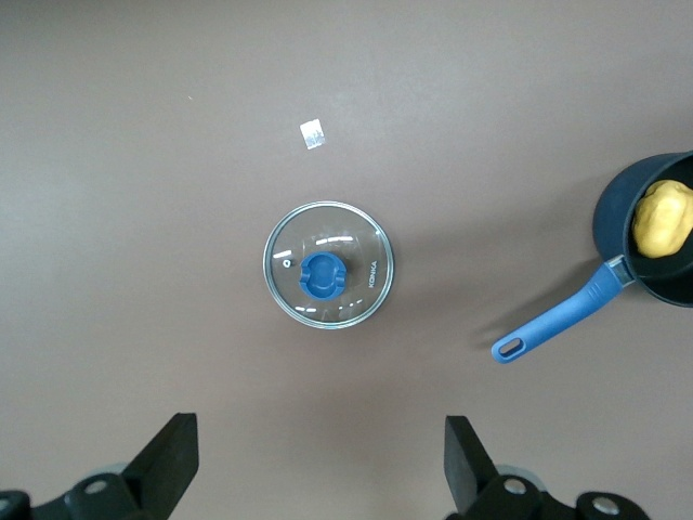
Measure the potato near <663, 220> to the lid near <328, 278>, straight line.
37.5 centimeters
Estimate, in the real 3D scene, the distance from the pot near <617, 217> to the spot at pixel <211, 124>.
48.7 centimeters
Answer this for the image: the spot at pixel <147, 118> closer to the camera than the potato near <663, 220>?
Nope
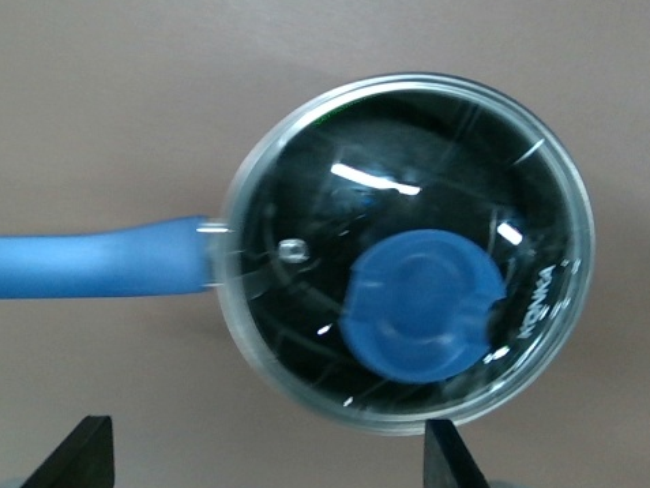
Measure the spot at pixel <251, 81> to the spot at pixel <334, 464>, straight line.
25.7 centimeters
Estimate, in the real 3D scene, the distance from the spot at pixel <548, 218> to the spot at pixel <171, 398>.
25.8 centimeters
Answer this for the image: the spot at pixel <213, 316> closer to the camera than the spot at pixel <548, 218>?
Nope
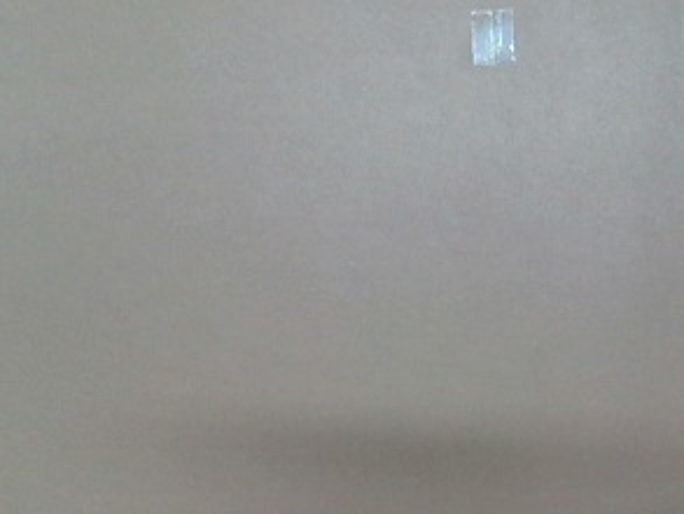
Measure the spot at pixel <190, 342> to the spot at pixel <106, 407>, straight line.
7.0 centimeters
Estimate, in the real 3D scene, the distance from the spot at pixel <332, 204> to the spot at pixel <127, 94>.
13.8 centimeters
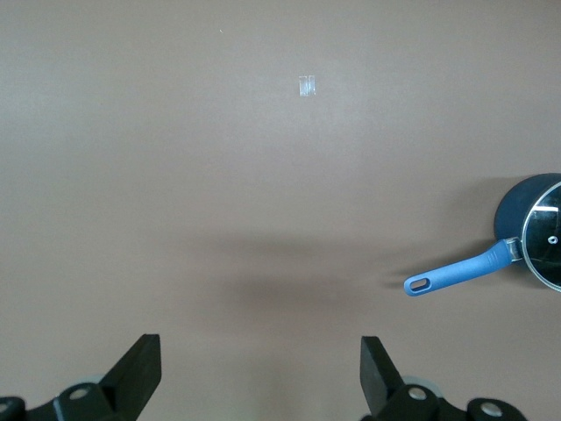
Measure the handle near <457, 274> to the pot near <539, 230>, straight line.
13.0 centimeters
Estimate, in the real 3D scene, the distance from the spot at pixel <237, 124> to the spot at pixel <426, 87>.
29.8 centimeters
